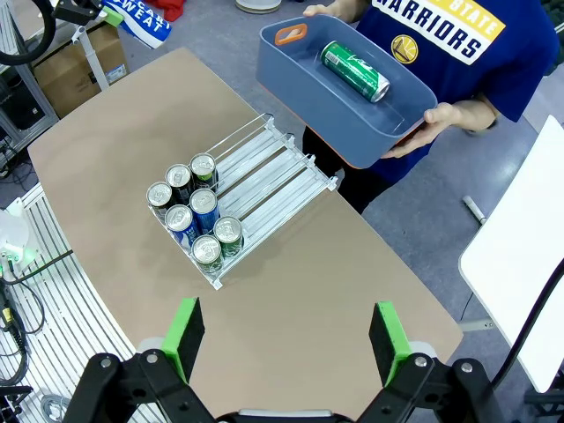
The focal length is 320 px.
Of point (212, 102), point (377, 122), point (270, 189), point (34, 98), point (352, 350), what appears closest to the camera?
point (377, 122)

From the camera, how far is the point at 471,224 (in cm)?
186.4

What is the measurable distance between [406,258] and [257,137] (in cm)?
129.9

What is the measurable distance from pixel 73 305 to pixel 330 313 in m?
0.68

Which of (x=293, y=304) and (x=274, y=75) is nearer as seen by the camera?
(x=274, y=75)

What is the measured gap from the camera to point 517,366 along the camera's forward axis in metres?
1.58

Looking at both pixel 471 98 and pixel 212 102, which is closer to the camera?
pixel 471 98

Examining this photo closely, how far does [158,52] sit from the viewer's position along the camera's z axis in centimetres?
196.4

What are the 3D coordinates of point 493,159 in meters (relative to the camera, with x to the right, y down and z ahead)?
(1.701, -0.488, 2.089)

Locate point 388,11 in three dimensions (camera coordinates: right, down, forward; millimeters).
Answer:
(215, -417, 508)

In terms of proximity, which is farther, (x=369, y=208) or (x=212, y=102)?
(x=369, y=208)

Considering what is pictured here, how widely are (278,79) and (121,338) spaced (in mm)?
709

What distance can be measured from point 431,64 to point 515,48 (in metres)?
0.18

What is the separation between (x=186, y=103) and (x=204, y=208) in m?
0.41

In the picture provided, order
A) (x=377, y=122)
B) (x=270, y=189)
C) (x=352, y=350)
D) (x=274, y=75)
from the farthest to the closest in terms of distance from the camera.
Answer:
(x=270, y=189) → (x=352, y=350) → (x=377, y=122) → (x=274, y=75)

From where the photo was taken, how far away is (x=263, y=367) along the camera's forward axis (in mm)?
613

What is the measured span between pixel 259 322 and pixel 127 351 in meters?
0.37

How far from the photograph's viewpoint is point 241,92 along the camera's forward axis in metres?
1.93

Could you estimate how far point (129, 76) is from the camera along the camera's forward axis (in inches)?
32.72

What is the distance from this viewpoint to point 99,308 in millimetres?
722

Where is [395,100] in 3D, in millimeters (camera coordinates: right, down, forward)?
(213, -224, 531)

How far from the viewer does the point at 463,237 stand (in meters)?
1.82

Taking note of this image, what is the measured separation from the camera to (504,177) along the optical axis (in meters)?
2.05
